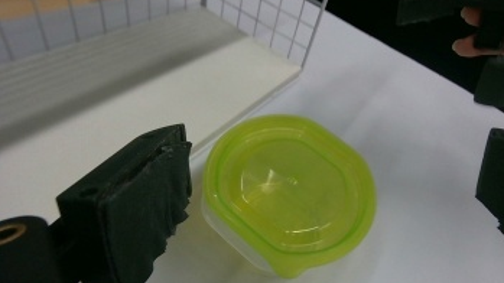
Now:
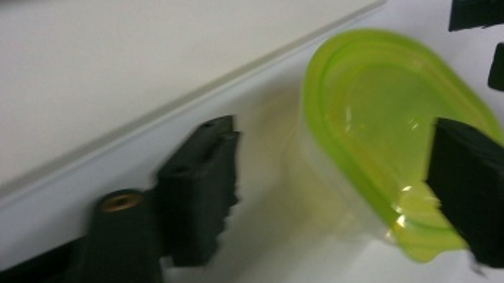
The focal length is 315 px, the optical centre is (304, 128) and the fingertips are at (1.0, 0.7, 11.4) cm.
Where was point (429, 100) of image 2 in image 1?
[308, 158]
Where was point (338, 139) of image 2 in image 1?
[232, 207]
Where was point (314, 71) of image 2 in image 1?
[211, 163]
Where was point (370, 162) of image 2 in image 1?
[258, 217]
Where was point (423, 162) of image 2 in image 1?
[304, 209]
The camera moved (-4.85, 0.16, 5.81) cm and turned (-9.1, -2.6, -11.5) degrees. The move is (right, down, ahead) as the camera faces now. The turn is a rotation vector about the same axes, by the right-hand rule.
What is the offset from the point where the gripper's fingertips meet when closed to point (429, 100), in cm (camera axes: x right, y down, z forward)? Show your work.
In image 1: (308, 158)
Lens distortion: small
With the camera's turn undone = (308, 158) rotated by (9.1, 2.6, 11.5) degrees = (321, 110)
Parallax in x = 321 − 429 = -108 px
Pixels from centre = 321 − 304 = 17 px
Depth = (focal length × move right − pixels from centre × move ahead) ÷ parallax = (315 × (-4.85) − 17 × 5.81) ÷ (-108) = (-1527.75 − 98.77) ÷ (-108) = -1626.52 ÷ (-108) = 15.1 cm
Right of the camera = (x − centre x) × depth ÷ focal length = (429 − 304) × 15.1 ÷ 315 = 6.0 cm
Down from the camera = (y − centre y) × depth ÷ focal length = (100 − 128) × 15.1 ÷ 315 = -1.3 cm
From the fingertips = (right, down, depth) − fingertips = (6.0, -1.3, 15.1) − (1.0, 0.7, 11.4) = (5.0, -2.0, 3.7) cm
Between the fingers? no
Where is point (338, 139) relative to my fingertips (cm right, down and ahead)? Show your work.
In image 1: (232, 207)
Lens distortion: small
With the camera's turn undone = (232, 207) rotated by (9.1, 2.6, 11.5) degrees = (239, 141)
Parallax in x = 239 − 338 = -99 px
Pixels from centre = 239 − 304 = -65 px
Depth = (focal length × move right − pixels from centre × move ahead) ÷ parallax = (315 × (-4.85) − (-65) × 5.81) ÷ (-99) = (-1527.75 − (-377.65)) ÷ (-99) = -1150.1 ÷ (-99) = 11.6 cm
Right of the camera = (x − centre x) × depth ÷ focal length = (338 − 304) × 11.6 ÷ 315 = 1.3 cm
Down from the camera = (y − centre y) × depth ÷ focal length = (139 − 128) × 11.6 ÷ 315 = 0.4 cm
From the fingertips = (right, down, depth) − fingertips = (1.3, 0.4, 11.6) − (1.0, 0.7, 11.4) = (0.3, -0.3, 0.2) cm
Between the fingers? yes
